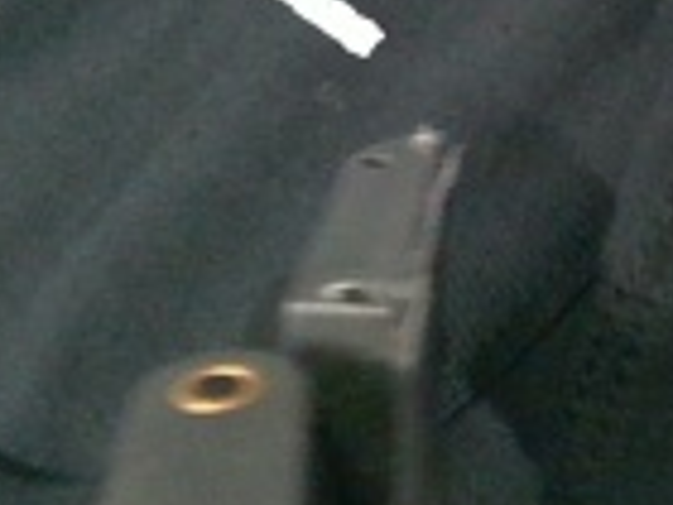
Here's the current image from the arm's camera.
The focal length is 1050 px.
Measured in 3D, the distance from the surface at 194,127 to the surface at 353,435 is 0.077 meters.
In terms of distance to the camera, between the surface at 93,98 and the surface at 627,257 the larger belongs to the surface at 93,98.
Subtracting the depth of the surface at 564,170 from that of the surface at 194,127 gives 0.040 meters.
